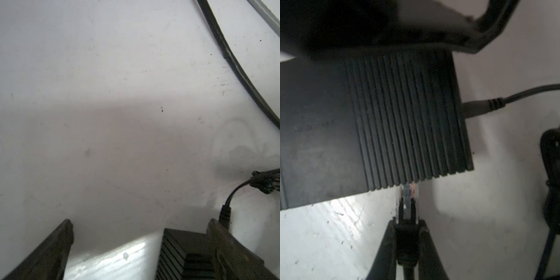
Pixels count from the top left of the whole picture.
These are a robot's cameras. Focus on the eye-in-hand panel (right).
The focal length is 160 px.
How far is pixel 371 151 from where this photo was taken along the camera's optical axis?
0.073m

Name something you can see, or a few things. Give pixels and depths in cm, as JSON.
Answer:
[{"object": "plug", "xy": [408, 203], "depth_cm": 8.2}]

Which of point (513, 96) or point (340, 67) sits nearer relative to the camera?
point (340, 67)

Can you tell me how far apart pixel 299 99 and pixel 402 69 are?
0.053 m

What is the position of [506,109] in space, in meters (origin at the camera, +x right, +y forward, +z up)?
(0.054, 0.105, 0.018)

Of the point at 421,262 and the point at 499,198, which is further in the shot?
the point at 499,198

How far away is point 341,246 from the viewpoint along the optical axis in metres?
0.096

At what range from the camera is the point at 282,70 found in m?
0.072

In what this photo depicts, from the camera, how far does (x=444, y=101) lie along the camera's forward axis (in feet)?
0.250

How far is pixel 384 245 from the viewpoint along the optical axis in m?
0.073

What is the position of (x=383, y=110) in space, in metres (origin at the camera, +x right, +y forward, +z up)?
(-0.018, 0.074, 0.013)

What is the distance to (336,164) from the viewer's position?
73 millimetres

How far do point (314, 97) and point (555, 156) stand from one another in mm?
130

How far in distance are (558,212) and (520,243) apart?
29 mm

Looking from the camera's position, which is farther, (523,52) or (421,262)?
(523,52)

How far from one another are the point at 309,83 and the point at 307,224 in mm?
81

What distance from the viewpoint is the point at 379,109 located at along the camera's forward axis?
0.245 feet

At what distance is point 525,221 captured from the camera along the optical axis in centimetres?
10.6
